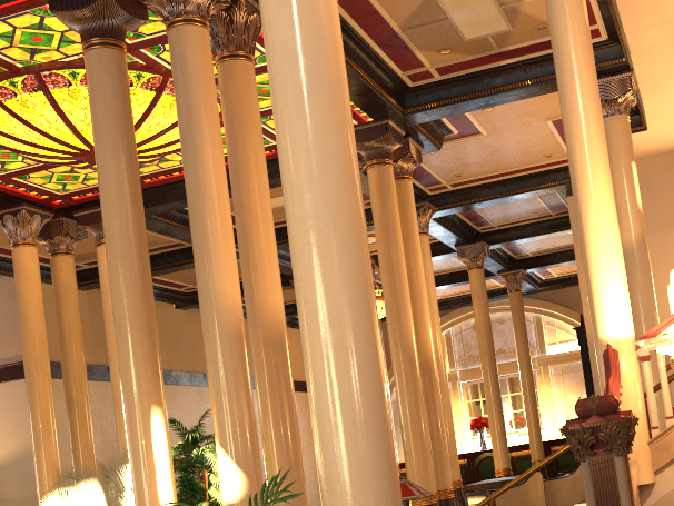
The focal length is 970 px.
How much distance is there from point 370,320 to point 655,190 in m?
14.6

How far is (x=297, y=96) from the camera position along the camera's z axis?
14.6 ft

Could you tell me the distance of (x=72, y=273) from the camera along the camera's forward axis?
16044 mm

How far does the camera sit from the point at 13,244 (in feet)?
50.2

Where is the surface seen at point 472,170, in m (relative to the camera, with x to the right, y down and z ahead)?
(2.33, -1.43, 16.98)

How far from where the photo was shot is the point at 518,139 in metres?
15.6

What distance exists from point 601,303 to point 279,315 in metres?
3.00

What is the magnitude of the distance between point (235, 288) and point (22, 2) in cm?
371

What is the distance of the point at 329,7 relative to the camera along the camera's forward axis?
4.60 m

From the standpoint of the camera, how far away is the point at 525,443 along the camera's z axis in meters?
26.1

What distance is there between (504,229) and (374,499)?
700 inches

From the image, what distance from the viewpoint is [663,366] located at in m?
7.78

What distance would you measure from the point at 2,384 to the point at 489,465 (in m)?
12.8

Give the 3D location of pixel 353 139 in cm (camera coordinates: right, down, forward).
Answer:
(8, -50, 451)

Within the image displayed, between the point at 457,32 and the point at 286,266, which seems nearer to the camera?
the point at 457,32

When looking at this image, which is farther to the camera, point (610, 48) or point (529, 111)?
point (529, 111)

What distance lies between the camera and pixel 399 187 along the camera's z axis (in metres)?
14.0

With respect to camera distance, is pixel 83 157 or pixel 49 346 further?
pixel 49 346

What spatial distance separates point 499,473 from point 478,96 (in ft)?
33.1

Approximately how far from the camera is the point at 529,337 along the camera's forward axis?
29.1 meters

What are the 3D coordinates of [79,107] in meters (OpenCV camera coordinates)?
(-2.82, -1.57, 11.74)

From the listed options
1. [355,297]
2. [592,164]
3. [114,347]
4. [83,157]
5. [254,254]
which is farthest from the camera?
[114,347]

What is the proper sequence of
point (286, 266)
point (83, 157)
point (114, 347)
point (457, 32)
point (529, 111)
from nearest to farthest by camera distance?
point (457, 32)
point (83, 157)
point (529, 111)
point (114, 347)
point (286, 266)
